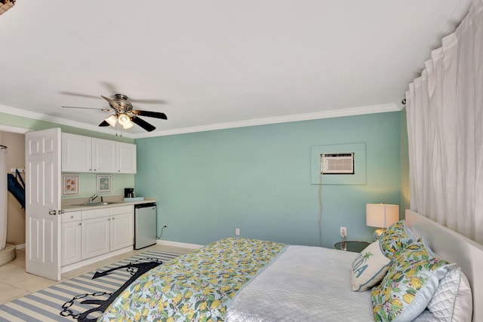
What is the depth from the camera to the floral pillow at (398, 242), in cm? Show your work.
Edges: (382, 252), (410, 229)
True span across the view ≈ 28.7 cm
Span in pixels = √((410 − 382)² + (252 − 229)²) = 36 px
Focal length ≈ 250 px
Distance from the camera = focal length × true span ÷ span in pixels = 250 × 28.7 ÷ 36 = 199.3 cm
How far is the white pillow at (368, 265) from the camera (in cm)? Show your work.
Edges: (351, 290), (388, 257)
True span across the view ≈ 33.1 cm
Span in pixels = √((388 − 351)² + (290 − 257)²) = 50 px
Distance from the camera = focal length × true span ÷ span in pixels = 250 × 33.1 ÷ 50 = 165.5 cm
